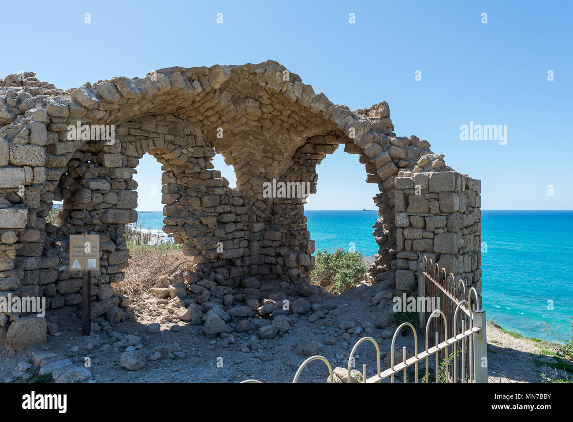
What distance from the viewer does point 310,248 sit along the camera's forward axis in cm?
991

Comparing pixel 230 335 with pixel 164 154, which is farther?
pixel 164 154

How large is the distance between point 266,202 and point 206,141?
7.09 ft

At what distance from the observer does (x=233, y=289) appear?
8.65 meters

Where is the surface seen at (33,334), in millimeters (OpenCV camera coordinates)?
(-3249, 1586, 4973)

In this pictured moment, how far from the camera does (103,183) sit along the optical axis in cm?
673

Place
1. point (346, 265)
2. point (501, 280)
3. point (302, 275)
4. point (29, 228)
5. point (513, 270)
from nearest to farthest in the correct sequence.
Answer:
point (29, 228) → point (302, 275) → point (346, 265) → point (501, 280) → point (513, 270)

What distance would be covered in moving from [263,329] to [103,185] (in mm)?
3706

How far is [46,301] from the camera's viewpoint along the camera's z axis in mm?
5797

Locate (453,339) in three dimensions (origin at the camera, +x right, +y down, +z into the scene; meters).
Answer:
(1.51, 1.16, 3.50)

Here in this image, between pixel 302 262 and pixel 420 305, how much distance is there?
12.2ft

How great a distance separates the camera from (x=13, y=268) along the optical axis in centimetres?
514

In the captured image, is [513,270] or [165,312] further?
[513,270]

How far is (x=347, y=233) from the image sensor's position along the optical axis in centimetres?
5922

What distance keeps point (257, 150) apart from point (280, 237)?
2.25 metres

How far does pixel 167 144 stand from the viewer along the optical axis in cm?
799

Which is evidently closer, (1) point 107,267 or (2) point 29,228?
(2) point 29,228

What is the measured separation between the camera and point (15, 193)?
203 inches

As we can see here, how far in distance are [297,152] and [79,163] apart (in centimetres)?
519

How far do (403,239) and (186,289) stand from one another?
14.7ft

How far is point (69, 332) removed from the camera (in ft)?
18.3

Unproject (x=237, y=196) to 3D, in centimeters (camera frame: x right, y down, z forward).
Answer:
(-118, -34, 932)

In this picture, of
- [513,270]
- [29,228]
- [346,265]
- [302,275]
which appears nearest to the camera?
[29,228]
